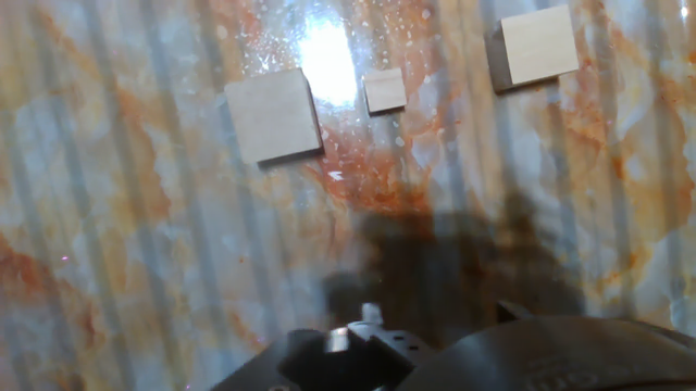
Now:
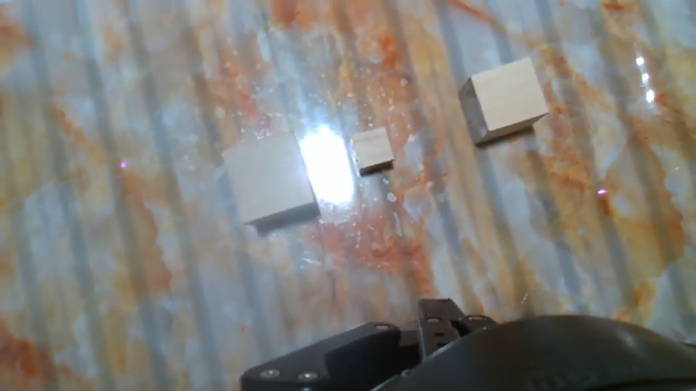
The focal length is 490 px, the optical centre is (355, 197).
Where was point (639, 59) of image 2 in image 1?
[684, 9]
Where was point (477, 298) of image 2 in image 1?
[475, 249]
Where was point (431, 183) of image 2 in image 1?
[442, 129]
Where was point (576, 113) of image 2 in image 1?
[606, 66]
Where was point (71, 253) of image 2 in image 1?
[66, 172]
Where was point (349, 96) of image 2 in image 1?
[365, 25]
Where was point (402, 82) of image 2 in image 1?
[424, 13]
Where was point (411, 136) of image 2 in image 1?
[427, 77]
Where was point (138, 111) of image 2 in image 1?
[133, 23]
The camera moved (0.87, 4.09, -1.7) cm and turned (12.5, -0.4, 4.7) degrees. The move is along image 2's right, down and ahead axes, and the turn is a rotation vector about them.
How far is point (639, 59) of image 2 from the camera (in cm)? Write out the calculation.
In image 1: (684, 9)
Lens distortion: small
With the camera's turn undone = (684, 9) rotated by (-12.5, 0.4, -4.7) degrees = (657, 99)
Disparity in y = 99 − 59 = 40 px
Pixels from centre = 99 − 197 = -98 px
Depth = (focal length × move down − pixels from centre × move ahead) / disparity = (490 × 4.09 − (-98) × (-1.7)) / 40 = (2004.1 − 166.6) / 40 = 1837.5 / 40 = 45.9 cm
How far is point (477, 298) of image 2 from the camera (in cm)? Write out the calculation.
In image 1: (475, 249)
Lens distortion: small
With the camera's turn undone = (475, 249) rotated by (-12.5, 0.4, -4.7) degrees = (493, 351)
Disparity in y = 351 − 298 = 53 px
Pixels from centre = 351 − 197 = 154 px
Depth = (focal length × move down − pixels from centre × move ahead) / disparity = (490 × 4.09 − 154 × (-1.7)) / 53 = (2004.1 − (-261.8)) / 53 = 2265.9 / 53 = 42.8 cm
